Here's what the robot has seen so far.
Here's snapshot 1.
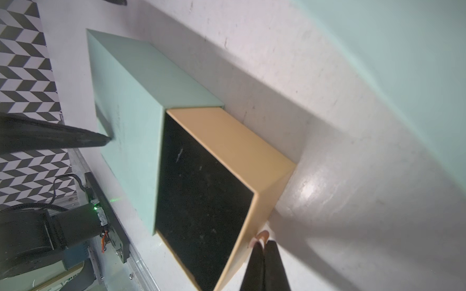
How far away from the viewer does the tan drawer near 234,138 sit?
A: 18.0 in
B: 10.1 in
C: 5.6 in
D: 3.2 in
D: 3.2 in
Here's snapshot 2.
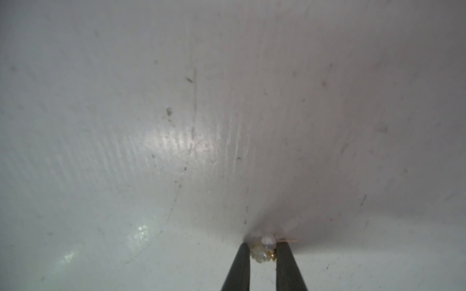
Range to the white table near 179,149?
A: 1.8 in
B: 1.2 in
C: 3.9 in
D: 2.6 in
D: 2.6 in
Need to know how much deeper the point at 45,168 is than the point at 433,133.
0.8 in
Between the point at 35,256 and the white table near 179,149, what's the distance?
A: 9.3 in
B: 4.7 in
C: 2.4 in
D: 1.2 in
B: 4.7 in
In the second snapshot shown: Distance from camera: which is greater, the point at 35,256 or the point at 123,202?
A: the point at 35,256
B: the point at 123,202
A: the point at 35,256
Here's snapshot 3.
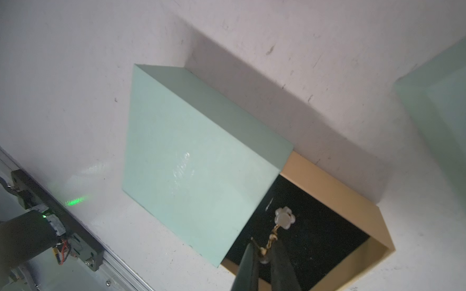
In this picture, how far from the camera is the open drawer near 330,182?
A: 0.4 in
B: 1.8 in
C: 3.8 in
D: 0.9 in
C: 3.8 in
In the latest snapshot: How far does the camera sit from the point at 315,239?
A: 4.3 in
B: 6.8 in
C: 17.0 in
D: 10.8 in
A: 4.3 in
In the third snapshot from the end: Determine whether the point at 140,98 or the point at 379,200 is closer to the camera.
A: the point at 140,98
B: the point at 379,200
B: the point at 379,200
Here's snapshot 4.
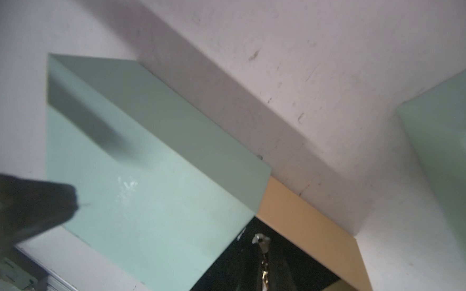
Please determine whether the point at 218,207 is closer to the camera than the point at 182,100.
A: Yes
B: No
A: Yes
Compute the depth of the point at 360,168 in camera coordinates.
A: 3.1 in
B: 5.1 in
A: 3.1 in
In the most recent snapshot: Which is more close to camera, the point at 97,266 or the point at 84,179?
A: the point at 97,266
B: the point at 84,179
B: the point at 84,179
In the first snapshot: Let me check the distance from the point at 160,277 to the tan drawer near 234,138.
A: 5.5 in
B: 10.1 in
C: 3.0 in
B: 10.1 in
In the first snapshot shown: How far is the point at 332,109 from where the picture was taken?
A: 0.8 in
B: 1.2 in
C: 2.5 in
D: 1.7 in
C: 2.5 in
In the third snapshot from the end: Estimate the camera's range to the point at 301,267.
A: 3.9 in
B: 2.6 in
A: 3.9 in
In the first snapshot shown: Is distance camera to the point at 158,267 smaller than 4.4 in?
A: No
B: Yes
A: No
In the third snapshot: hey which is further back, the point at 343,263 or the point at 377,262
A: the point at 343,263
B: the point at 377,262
A: the point at 343,263
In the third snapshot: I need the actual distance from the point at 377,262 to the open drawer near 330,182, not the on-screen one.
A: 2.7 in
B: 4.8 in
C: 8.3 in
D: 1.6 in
D: 1.6 in
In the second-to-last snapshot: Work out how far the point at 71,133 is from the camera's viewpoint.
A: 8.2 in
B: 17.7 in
A: 8.2 in
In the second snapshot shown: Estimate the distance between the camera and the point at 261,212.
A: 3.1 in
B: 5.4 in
A: 3.1 in
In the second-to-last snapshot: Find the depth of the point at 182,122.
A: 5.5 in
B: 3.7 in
B: 3.7 in
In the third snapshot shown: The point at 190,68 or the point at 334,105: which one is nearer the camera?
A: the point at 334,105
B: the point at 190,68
A: the point at 334,105
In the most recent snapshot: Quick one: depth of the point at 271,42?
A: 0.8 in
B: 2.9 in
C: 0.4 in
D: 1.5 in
B: 2.9 in
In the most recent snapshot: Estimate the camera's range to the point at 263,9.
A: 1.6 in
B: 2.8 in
B: 2.8 in
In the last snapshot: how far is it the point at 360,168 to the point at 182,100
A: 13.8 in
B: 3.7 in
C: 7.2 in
B: 3.7 in
